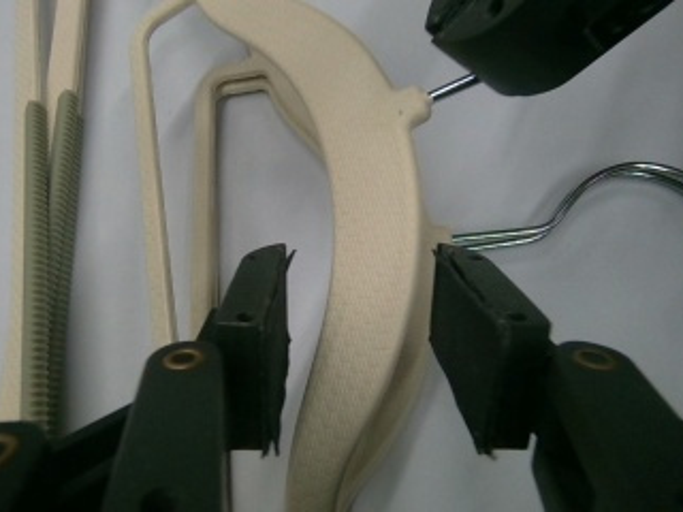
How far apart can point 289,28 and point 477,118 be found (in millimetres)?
72

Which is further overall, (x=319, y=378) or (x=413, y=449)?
(x=413, y=449)

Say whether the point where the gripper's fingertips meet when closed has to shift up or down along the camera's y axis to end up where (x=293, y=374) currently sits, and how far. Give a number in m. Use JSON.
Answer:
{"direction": "down", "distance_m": 0.024}

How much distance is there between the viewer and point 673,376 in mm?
122

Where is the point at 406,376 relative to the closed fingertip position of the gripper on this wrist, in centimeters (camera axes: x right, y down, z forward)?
(1.4, 2.4, 0.7)

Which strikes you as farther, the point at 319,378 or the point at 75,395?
the point at 75,395

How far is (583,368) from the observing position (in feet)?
0.221

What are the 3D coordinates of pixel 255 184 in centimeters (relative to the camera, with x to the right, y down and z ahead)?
(-2.9, -2.4, 15.1)

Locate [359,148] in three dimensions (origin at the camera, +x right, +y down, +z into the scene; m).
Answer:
(0.004, -0.022, 0.096)

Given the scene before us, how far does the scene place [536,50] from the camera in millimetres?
77

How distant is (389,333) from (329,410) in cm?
1.9

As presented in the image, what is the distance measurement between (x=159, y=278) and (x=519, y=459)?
0.113m

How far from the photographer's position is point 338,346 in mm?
91

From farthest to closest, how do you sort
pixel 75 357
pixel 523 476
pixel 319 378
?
1. pixel 75 357
2. pixel 523 476
3. pixel 319 378

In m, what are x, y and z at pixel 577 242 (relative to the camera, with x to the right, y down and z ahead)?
(0.067, -0.004, 0.136)

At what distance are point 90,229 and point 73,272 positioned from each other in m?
0.015

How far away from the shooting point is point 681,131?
5.66 inches

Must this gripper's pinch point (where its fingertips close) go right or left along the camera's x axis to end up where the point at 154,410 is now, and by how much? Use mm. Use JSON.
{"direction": "left", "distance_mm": 27}

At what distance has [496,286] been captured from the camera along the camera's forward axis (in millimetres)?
82

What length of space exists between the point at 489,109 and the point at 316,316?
87 millimetres

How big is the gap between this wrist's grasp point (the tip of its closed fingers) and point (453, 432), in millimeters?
47

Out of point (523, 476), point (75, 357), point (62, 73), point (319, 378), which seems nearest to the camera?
point (319, 378)

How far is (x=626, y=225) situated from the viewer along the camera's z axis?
0.446 ft

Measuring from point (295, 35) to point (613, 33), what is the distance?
0.064 meters

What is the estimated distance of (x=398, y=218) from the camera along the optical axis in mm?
91

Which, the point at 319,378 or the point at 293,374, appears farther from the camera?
the point at 293,374

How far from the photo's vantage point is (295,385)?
117 mm
